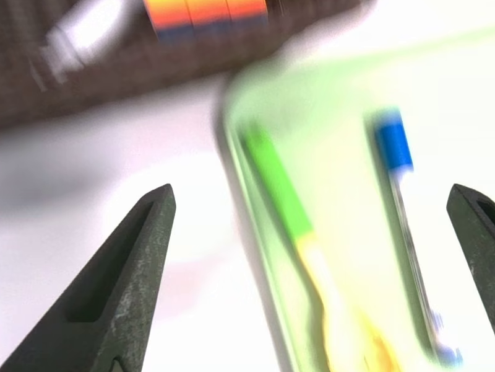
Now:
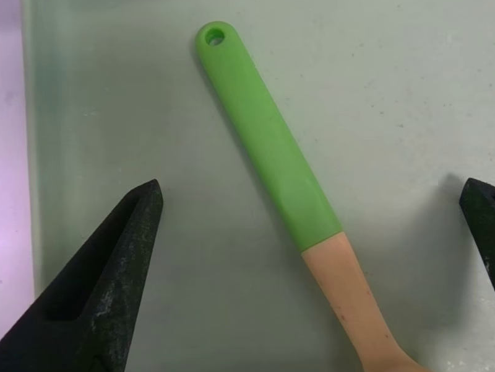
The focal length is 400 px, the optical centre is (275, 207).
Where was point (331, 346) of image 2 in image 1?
[416, 302]
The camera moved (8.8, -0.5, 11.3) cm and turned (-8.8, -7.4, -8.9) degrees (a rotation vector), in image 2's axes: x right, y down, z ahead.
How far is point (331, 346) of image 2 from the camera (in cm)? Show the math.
Same point in image 1: (416, 302)
Lens distortion: small
With the camera's turn undone = (416, 302) rotated by (8.8, 7.4, 8.9) degrees = (459, 267)
Shift in x = 459 − 331 = 128 px
Pixels from centre = 459 − 275 = 184 px
Depth = (focal length × move right − pixels from centre × move ahead) ÷ shift = (400 × 8.8 − 184 × 11.3) ÷ 128 = (3520 − 2079.2) ÷ 128 = 1440.8 ÷ 128 = 11.3 cm
